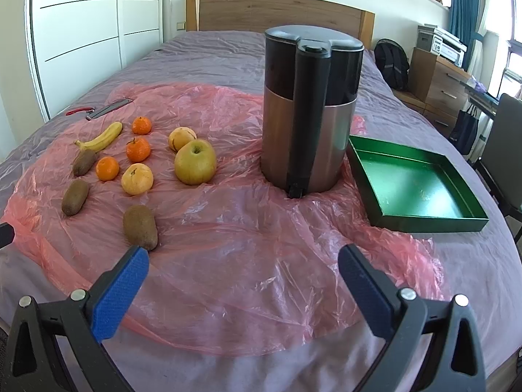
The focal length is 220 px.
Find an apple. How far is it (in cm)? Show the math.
Position in the image: (194, 163)
Edges: (174, 162), (216, 162)
Size in the image = 216 - 174 = 42 px
Actual size ≈ 6.7 cm
Distance = focal length · actual size / size in the image = 220 · 6.7 / 42 = 35.1 cm
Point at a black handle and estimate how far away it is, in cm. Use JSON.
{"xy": [312, 55], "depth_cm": 16.0}
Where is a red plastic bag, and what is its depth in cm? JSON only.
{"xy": [243, 277], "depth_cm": 22.0}
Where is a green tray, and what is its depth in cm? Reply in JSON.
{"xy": [411, 190], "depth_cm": 33.7}
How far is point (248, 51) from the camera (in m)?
1.215
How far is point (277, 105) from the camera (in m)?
0.276
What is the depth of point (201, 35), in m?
1.371
